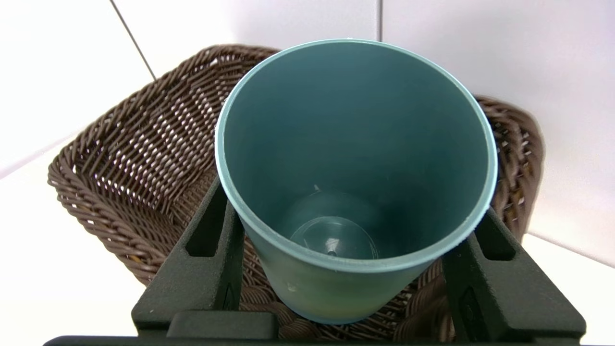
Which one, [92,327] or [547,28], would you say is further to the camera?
[92,327]

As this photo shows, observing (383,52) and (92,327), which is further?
(92,327)

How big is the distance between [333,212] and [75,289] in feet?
0.831

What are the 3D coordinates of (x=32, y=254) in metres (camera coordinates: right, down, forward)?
(-0.272, 0.078, 0.303)

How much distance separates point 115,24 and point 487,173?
20.43 inches

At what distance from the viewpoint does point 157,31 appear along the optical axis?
0.395 metres

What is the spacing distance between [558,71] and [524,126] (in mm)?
30

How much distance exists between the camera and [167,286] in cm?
7.1

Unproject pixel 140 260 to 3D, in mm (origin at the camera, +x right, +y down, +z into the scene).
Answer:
(-91, 46, 166)

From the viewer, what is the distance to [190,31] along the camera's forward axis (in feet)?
1.146

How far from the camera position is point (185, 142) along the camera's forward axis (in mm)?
311

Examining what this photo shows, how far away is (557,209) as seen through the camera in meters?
0.214

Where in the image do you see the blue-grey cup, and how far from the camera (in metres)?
[355, 159], 0.138 metres

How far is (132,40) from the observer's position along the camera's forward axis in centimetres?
45.5

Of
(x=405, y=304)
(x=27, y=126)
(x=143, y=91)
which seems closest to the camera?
(x=405, y=304)

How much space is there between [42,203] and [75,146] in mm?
176

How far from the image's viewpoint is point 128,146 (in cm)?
27.0

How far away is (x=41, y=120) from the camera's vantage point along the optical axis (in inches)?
16.21
